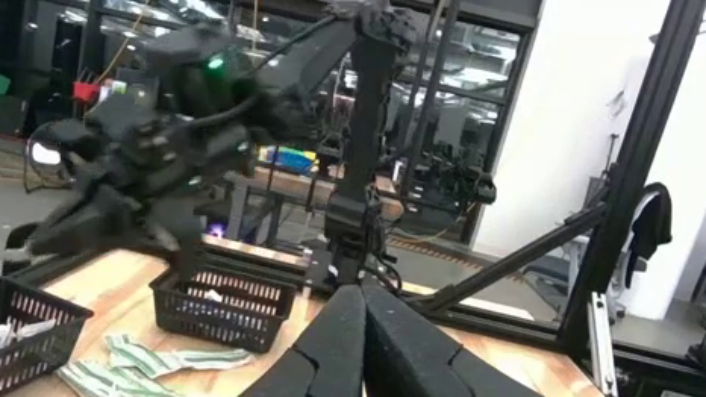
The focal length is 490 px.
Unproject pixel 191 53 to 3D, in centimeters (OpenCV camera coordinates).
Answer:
(-13.4, -11.9, 40.3)

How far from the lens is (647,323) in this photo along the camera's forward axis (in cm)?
338.5

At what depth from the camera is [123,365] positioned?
0.421 meters

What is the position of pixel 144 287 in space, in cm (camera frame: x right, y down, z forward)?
(-26.9, 11.4, 60.8)

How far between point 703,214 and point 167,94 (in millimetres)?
3926

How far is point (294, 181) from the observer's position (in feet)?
5.986

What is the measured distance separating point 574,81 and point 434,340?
392.5 centimetres

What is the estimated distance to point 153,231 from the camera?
369 mm

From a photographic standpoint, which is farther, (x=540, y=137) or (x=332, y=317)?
(x=540, y=137)

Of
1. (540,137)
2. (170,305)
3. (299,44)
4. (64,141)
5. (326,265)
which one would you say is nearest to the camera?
(64,141)

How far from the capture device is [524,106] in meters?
3.612

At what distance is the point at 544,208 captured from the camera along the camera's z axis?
3.643m

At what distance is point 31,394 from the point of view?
35.7 centimetres

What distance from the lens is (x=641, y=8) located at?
11.683 feet

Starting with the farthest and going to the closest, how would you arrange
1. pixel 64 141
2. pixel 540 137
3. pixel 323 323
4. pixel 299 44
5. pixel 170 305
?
pixel 540 137 > pixel 299 44 > pixel 170 305 > pixel 64 141 > pixel 323 323

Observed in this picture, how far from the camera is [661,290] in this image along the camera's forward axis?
347.0 centimetres

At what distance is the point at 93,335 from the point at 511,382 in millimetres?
500

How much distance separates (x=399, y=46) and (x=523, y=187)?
320.5 cm

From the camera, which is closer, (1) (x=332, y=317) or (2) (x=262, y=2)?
(1) (x=332, y=317)

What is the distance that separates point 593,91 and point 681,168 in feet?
2.517

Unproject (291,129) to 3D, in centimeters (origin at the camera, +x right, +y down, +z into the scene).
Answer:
(-6.3, -6.9, 50.0)

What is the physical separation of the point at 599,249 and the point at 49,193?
4.056 metres

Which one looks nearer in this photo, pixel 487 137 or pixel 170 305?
pixel 170 305
